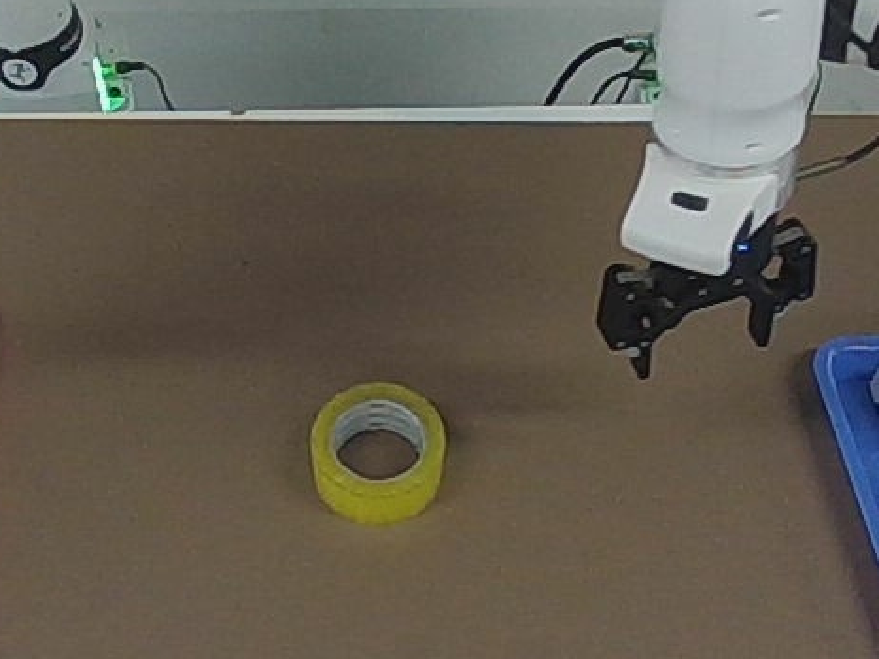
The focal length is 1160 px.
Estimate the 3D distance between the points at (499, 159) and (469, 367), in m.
0.269
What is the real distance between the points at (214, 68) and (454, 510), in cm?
123.3
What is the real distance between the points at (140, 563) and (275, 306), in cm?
28.1
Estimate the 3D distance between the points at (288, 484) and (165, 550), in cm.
11.5
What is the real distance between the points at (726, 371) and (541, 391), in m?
0.176
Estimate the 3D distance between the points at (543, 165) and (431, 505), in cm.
42.1
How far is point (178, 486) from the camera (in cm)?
98.0
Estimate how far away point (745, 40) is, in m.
0.612
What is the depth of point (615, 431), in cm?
102.3
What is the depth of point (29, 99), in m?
1.313
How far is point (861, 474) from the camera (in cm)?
96.5
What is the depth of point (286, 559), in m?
0.944
